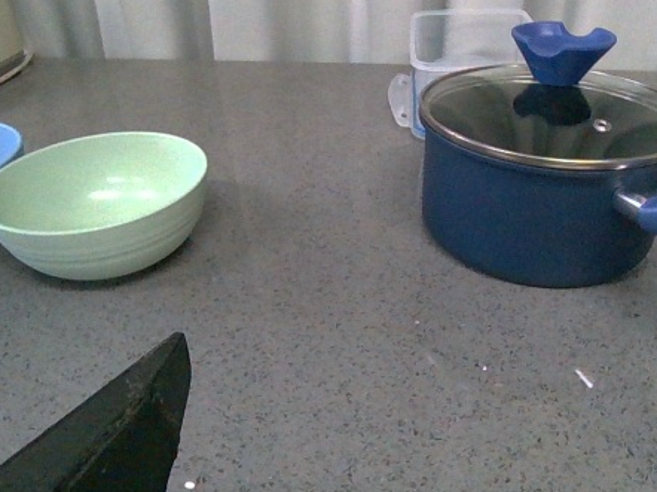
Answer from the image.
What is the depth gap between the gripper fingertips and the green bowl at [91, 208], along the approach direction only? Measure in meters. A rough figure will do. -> 0.30
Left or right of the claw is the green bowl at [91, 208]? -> left
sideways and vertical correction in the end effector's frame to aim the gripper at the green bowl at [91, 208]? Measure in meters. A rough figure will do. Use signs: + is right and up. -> -0.21, -0.14
